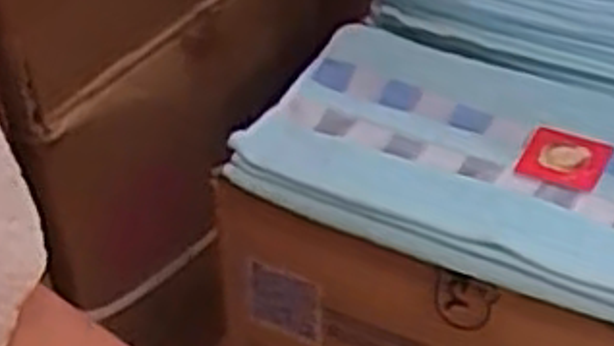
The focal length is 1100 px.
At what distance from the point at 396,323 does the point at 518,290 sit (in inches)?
3.64

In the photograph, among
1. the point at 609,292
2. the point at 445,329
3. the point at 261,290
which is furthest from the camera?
the point at 261,290

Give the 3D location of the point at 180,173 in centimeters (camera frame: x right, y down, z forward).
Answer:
(-10.9, 0.0, 96.3)

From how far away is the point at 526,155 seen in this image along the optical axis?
26.44 inches

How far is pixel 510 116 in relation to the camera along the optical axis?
0.708 metres

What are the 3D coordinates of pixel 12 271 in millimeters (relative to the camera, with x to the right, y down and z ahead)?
(-76, 25, 289)

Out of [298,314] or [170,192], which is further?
[170,192]

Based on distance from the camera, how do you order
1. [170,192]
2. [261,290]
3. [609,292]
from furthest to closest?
[170,192] > [261,290] > [609,292]

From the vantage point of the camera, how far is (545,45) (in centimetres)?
74.9

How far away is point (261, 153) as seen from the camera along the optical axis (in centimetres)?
67.5

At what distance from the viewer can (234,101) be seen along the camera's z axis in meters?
1.010

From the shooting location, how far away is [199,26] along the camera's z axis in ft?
3.045

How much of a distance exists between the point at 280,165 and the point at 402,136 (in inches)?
3.20

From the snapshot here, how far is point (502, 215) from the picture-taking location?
24.49 inches

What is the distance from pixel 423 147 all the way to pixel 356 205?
0.219 feet

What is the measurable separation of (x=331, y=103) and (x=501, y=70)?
0.397 feet

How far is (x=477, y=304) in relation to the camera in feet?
2.074

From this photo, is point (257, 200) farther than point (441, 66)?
No

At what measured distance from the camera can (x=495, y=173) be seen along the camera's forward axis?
65.8cm

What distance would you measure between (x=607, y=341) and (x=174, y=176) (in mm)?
468

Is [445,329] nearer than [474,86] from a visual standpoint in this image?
Yes

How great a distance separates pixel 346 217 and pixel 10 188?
364 millimetres

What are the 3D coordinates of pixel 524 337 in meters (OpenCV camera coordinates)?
(0.124, 0.094, 0.623)
